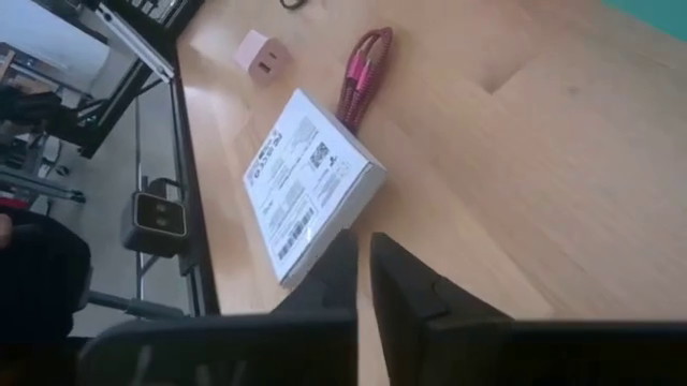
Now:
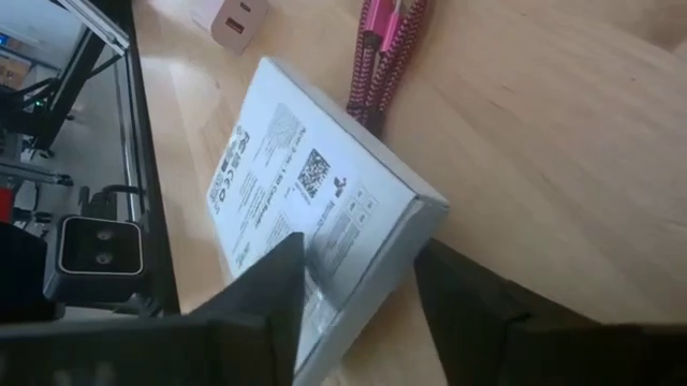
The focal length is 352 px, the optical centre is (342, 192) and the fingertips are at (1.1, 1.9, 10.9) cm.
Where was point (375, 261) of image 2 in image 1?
[345, 197]
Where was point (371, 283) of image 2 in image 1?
[343, 209]
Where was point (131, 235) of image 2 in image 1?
[178, 211]
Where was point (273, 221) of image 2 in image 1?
[291, 184]
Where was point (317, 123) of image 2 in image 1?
[325, 128]
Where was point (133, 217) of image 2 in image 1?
[178, 201]
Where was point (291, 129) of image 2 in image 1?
[309, 131]
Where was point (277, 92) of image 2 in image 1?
[303, 109]
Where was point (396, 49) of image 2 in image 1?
[365, 89]
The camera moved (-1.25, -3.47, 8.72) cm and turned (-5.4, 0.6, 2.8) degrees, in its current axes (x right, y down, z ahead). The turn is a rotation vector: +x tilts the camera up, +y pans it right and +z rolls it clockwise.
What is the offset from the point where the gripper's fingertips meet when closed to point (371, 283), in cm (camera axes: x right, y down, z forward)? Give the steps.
Same point in image 1: (343, 209)
Lens distortion: small
Without the rotation = (343, 209) rotated by (5.4, -0.6, -2.8) degrees = (339, 176)
Disparity in y = 176 - 283 = -107 px
Pixels from centre = 176 - 192 = -16 px
Depth = (focal length × move down - pixels from centre × move ahead) / disparity = (352 × (-3.47) - (-16) × 8.72) / (-107) = (-1221.44 - (-139.52)) / (-107) = -1081.92 / (-107) = 10.1 cm
Right of the camera = (x - centre x) × depth / focal length = (371 - 342) × 10.1 / 352 = 0.8 cm
Down from the camera = (y - centre y) × depth / focal length = (283 - 192) × 10.1 / 352 = 2.6 cm
Offset = (right, down, depth) - fingertips = (0.8, 2.6, 10.1) - (1.1, 1.9, 10.9) = (-0.3, 0.7, -0.8) cm
Between the fingers? yes
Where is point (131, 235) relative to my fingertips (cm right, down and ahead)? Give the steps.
Same point in image 1: (178, 211)
Lens distortion: small
Without the rotation = (178, 211) rotated by (5.4, -0.6, -2.8) degrees = (174, 186)
Disparity in y = 186 - 235 = -49 px
Pixels from centre = 186 - 192 = -6 px
Depth = (focal length × move down - pixels from centre × move ahead) / disparity = (352 × (-3.47) - (-6) × 8.72) / (-49) = (-1221.44 - (-52.32)) / (-49) = -1169.12 / (-49) = 23.9 cm
Right of the camera ≈ -14.5 cm
Down from the camera ≈ 2.9 cm
Offset = (right, down, depth) - fingertips = (-14.5, 2.9, 23.9) - (1.1, 1.9, 10.9) = (-15.6, 1.0, 13.0) cm
Between the fingers? no
